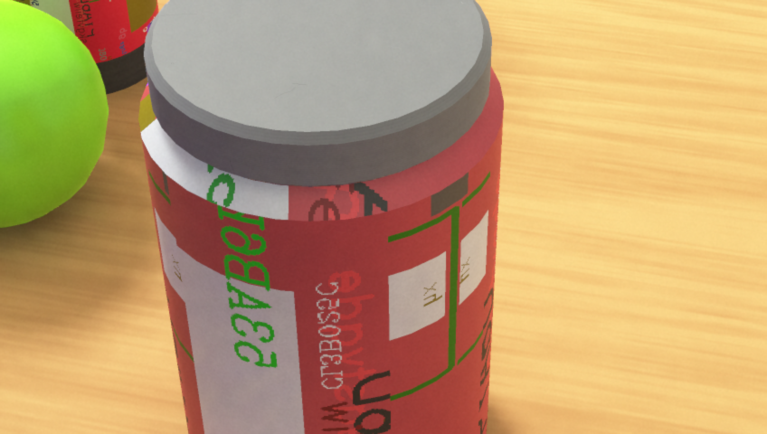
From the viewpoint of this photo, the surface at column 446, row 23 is 32.6 cm away.
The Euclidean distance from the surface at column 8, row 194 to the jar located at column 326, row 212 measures 18.1 cm.
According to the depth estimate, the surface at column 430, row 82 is 30.9 cm from the camera.
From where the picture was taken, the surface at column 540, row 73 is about 55.0 cm away.
